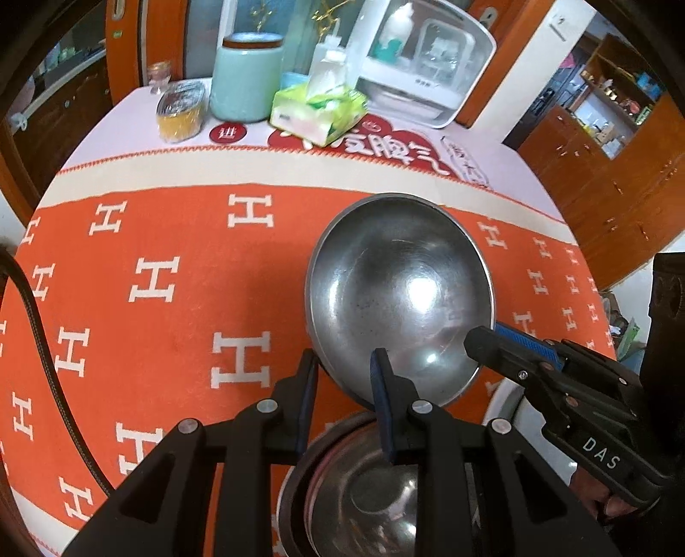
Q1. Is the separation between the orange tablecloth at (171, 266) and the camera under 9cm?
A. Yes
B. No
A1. B

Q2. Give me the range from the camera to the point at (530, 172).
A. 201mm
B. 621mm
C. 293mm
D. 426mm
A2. B

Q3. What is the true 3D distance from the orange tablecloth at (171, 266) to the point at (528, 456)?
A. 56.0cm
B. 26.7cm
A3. B

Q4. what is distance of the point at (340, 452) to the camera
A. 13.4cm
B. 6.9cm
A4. A

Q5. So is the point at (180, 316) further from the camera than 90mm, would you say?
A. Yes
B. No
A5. A

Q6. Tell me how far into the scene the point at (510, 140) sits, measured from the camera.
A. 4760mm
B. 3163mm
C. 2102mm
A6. C

